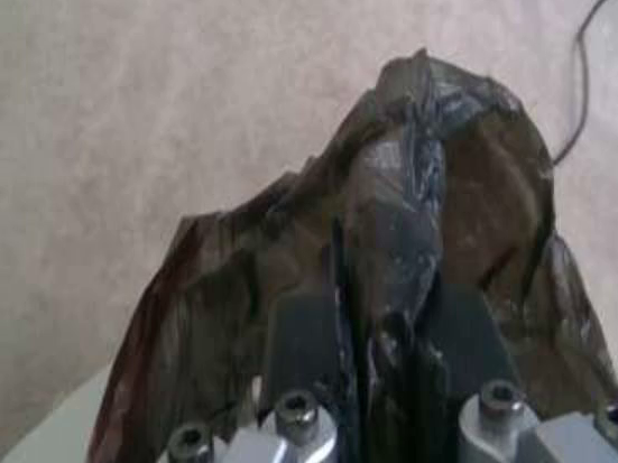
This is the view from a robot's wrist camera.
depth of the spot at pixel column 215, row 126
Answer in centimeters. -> around 53.6 centimeters
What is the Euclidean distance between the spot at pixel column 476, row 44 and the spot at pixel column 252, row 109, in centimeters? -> around 40.0 centimeters
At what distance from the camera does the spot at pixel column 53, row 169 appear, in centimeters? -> around 44.6 centimeters
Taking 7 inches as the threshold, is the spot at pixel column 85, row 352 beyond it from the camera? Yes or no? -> yes
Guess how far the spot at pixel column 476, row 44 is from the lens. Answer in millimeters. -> around 803 millimeters
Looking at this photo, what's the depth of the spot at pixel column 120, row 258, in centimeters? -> around 44.8 centimeters
